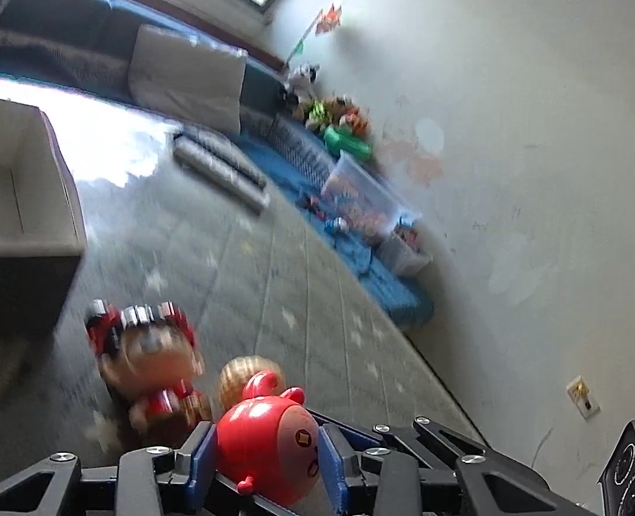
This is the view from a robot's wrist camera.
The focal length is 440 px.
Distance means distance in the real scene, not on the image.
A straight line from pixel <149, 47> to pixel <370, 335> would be 172.9 cm long.
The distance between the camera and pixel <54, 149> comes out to 25.3 cm.
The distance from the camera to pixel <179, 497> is 8.9 cm.
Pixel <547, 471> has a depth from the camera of 162.0 cm.
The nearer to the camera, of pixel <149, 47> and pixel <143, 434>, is pixel <143, 434>.
